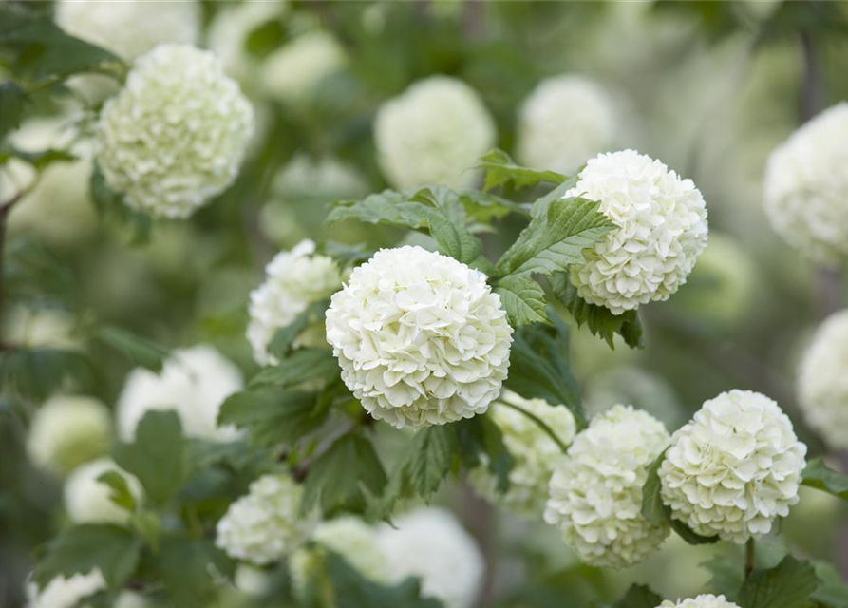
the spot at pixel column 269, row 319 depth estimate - 764 millimeters
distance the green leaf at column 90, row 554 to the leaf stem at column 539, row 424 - 248 millimeters
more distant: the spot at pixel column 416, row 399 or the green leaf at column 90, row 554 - The green leaf at column 90, row 554
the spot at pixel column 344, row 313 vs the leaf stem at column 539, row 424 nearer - The spot at pixel column 344, row 313
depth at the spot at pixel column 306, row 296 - 753 millimeters
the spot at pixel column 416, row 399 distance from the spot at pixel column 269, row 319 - 168 millimeters
